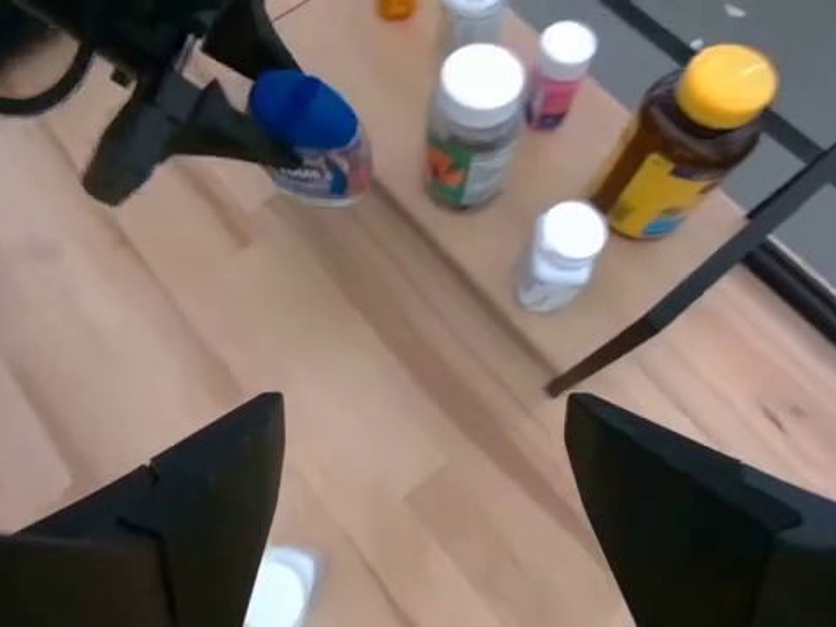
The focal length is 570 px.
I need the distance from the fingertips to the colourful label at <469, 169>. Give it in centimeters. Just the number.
30.4

